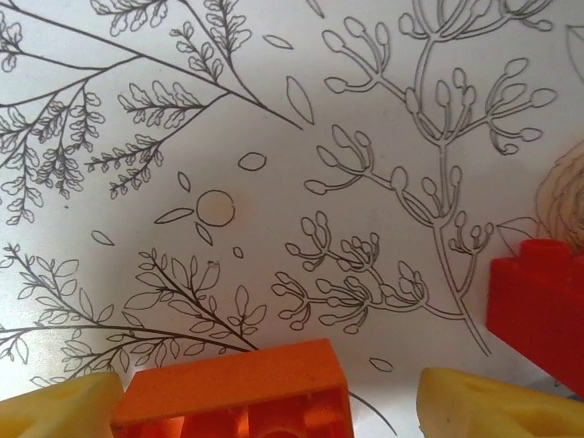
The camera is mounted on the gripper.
Which of the red lego at x=539, y=310 or the orange lego at x=236, y=415 has the larger y coordinate if y increases upward in the image?
the red lego
Would nudging the orange lego at x=236, y=415 rightward in the camera's view give it more room from the red lego at x=539, y=310?
no
In the camera's image, would moving the red lego at x=539, y=310 straight to the left head it toward the orange lego at x=236, y=415?
yes
